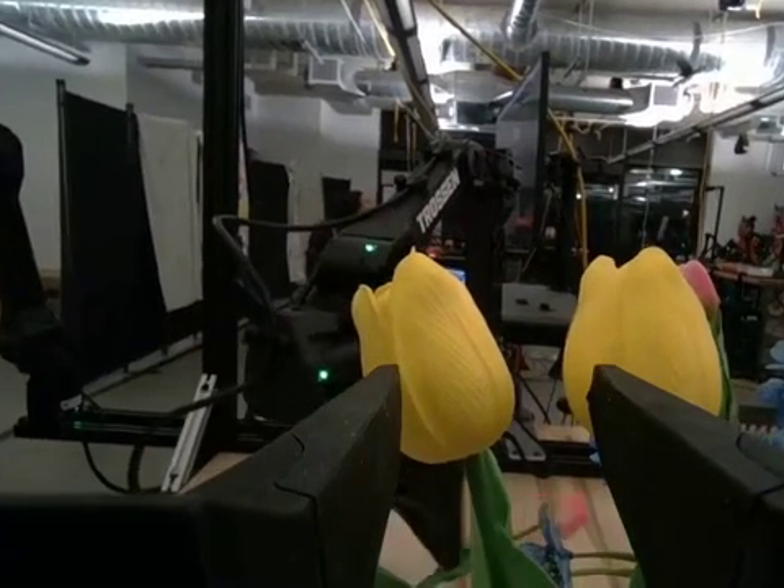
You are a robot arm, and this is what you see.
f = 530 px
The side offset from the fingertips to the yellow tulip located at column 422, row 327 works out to 1.7 cm to the left.
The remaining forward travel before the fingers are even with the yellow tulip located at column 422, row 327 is 0.8 cm.
